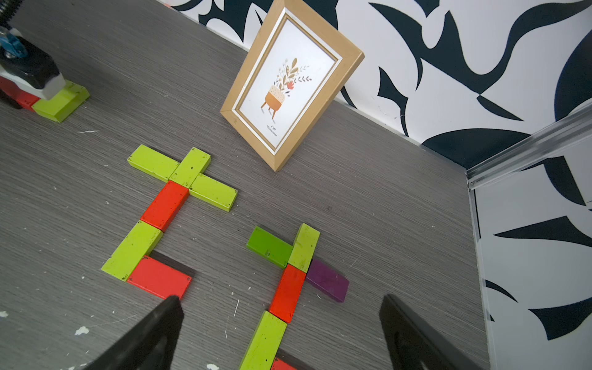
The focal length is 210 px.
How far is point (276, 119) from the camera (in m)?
0.316
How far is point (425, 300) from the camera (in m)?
0.315
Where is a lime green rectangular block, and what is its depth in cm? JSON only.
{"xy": [56, 108], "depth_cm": 28.6}
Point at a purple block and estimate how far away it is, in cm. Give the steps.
Location: (323, 278)
Edges: (309, 268), (346, 293)
Size in pixels = √((346 - 309)² + (293 - 268)²) = 45 px
Real size ≈ 5.9 cm
Distance = focal length × real size / size in pixels = 210 × 5.9 / 45 = 27.5 cm
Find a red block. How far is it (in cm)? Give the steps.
Location: (159, 215)
Edges: (155, 198), (177, 212)
Size in pixels = √((177 - 155)² + (212 - 198)²) = 26 px
Real size ≈ 3.3 cm
Distance = focal length × real size / size in pixels = 210 × 3.3 / 26 = 26.7 cm
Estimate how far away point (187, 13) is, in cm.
48.2
